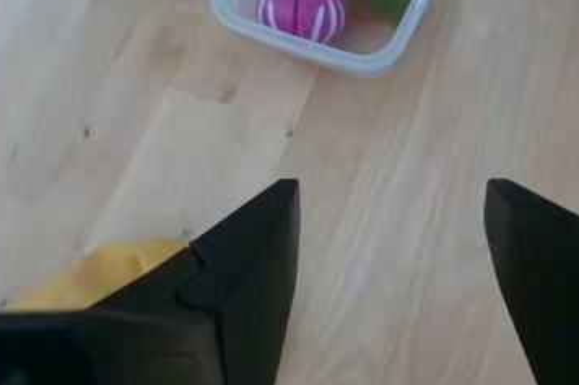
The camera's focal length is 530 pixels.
Q: The small pink fruit at pixel x=300, y=10 — how far ahead of the fingertips along the approach axis? Use a full sentence.
A: Along where the gripper points, the separation between its tips and the small pink fruit at pixel x=300, y=10 is 20.7 centimeters.
Q: Must the end effector translate rightward to align with the small pink fruit at pixel x=300, y=10? Write 1 for yes and 0 for no.
A: 0
Q: Need the vertical delta between the gripper's pointing axis and the small pink fruit at pixel x=300, y=10 in tool coordinates. Use a full sentence.
A: In the eye-in-hand camera, the up/down gap between the gripper's aim and the small pink fruit at pixel x=300, y=10 is 0.9 centimeters up.
